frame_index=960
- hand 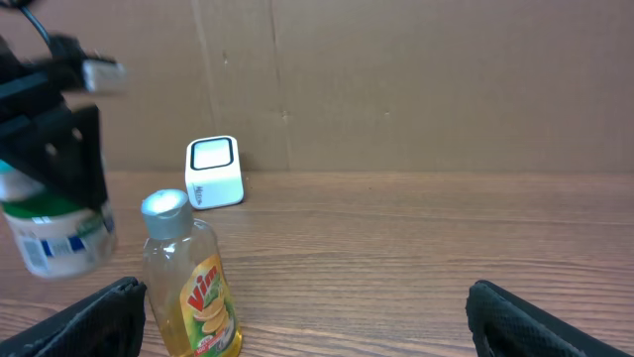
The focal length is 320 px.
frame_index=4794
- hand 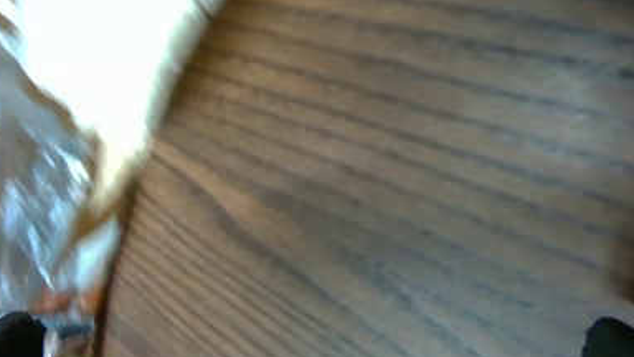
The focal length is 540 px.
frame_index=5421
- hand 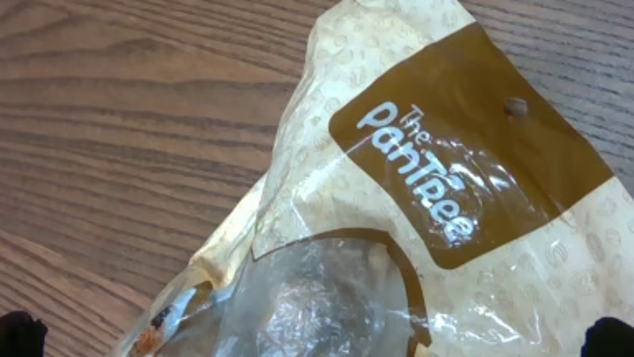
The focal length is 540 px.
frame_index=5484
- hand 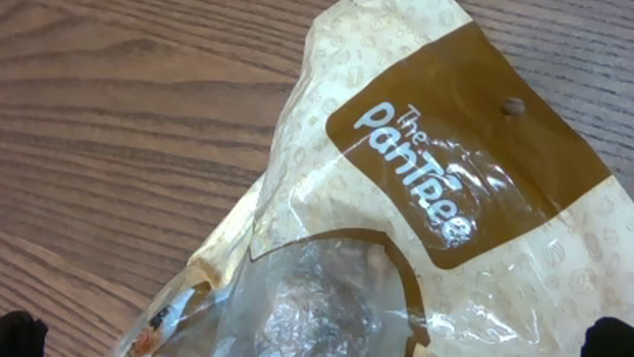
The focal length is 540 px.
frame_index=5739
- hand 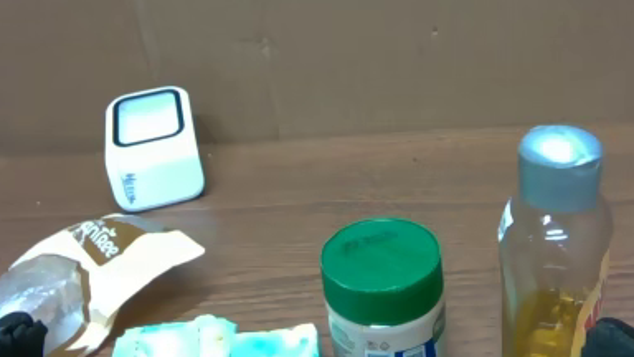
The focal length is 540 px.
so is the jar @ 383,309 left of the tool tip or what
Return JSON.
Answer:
{"answer": false}
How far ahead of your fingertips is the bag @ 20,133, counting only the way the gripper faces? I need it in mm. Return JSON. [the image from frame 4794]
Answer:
{"answer_mm": 70}
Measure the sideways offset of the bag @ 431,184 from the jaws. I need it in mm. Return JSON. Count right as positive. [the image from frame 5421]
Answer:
{"right_mm": 33}
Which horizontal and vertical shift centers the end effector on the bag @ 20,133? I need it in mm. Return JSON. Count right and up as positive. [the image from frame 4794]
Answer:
{"right_mm": -89, "up_mm": 10}
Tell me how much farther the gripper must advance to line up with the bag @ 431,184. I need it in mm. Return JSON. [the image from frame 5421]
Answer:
{"answer_mm": 79}
